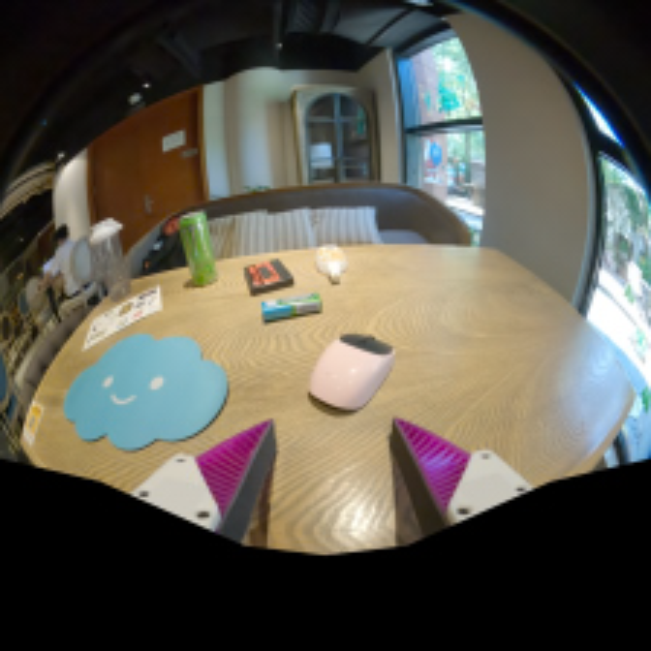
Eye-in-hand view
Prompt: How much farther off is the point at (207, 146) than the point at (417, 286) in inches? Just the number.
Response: 65

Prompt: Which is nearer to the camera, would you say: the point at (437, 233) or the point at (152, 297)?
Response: point at (152, 297)

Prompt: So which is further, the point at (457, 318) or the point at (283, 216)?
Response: point at (283, 216)

